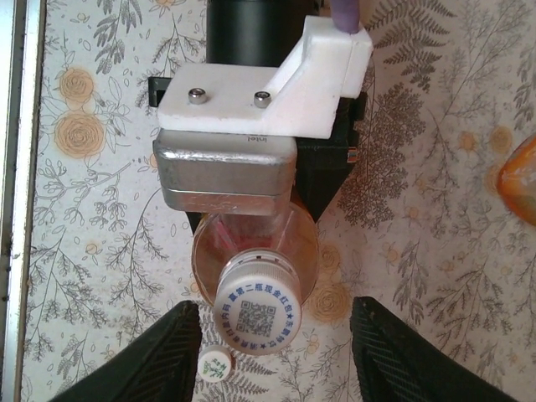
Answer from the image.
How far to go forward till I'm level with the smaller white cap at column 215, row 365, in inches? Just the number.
5.0
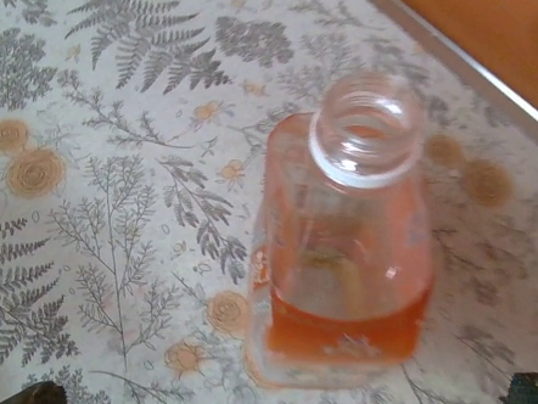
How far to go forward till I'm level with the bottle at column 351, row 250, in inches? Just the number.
2.3
